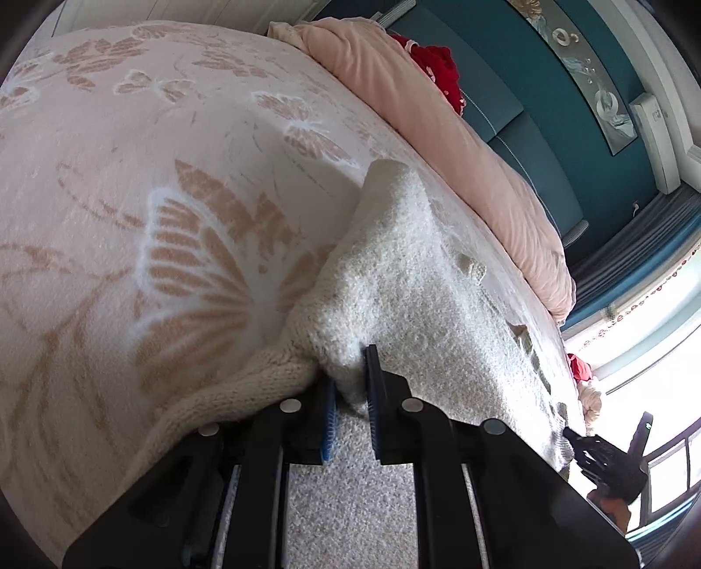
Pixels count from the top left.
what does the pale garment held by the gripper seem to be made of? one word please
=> wool
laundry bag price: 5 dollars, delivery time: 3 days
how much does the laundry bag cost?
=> the laundry bag costs 5 dollars.
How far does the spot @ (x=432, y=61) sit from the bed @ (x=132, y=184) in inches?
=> ~45.4 inches
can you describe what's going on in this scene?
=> a black gripper is pinching a fluffy cream knit garment that's lying on a bed with a butterfly-patterned cover. a second gripper, held by a hand, is on the right near the other end of the garment. behind them there's a peach duvet, a teal wall with framed art, and bright light coming in on the right.
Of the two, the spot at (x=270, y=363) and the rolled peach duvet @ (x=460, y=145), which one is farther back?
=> the rolled peach duvet @ (x=460, y=145)
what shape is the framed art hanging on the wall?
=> it's a long, narrow rectangle.
